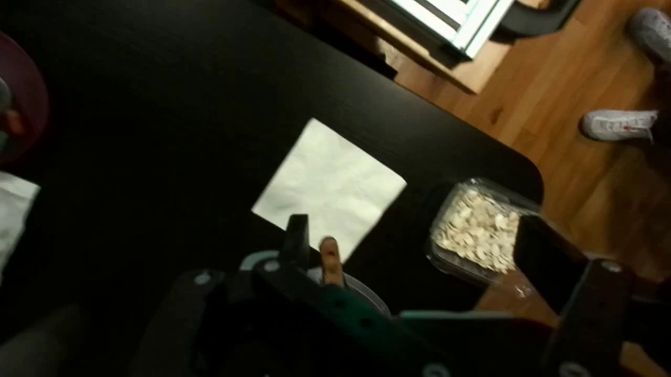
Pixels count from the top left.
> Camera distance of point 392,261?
Looks like 608 mm.
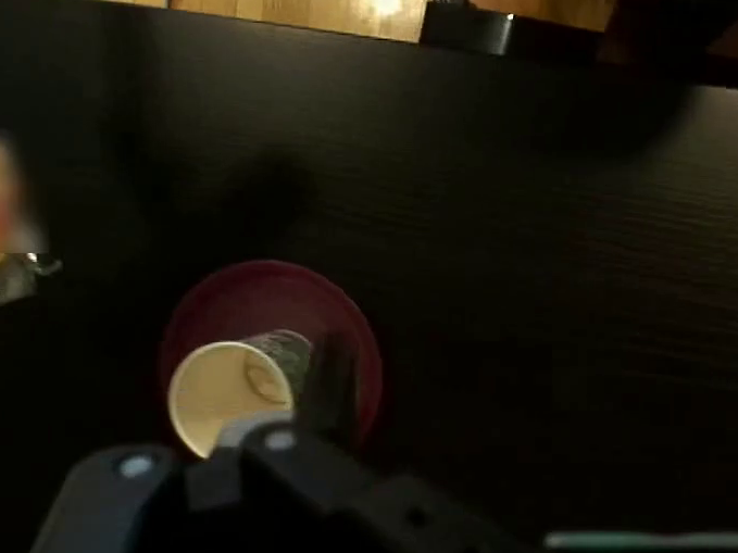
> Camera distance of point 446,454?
Looks like 652 mm.
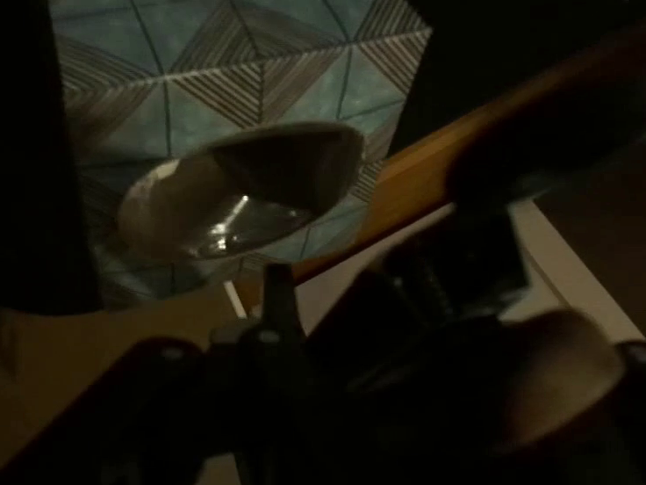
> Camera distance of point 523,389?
Looks like 109 mm.
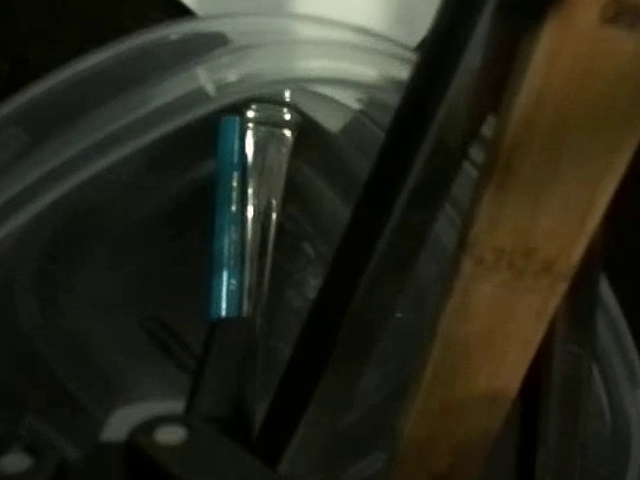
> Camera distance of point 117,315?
Looks like 249 mm.
